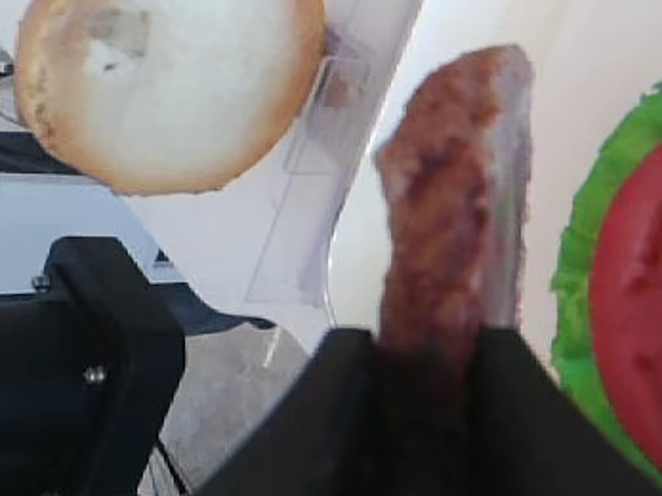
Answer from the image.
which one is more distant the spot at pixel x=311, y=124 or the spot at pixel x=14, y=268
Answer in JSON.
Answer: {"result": "spot at pixel x=14, y=268"}
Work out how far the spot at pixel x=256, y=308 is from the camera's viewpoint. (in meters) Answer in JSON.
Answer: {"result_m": 0.36}
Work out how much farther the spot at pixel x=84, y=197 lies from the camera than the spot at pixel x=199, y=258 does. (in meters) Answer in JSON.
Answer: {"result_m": 0.72}
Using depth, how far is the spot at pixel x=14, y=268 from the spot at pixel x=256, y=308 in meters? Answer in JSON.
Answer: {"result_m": 0.80}
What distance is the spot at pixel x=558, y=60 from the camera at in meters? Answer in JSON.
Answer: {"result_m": 0.25}
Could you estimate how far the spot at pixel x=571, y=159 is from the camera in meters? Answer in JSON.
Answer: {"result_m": 0.25}
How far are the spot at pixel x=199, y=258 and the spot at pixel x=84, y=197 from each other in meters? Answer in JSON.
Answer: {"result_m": 0.76}
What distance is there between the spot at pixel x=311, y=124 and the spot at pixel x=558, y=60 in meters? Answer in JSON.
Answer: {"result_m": 0.09}
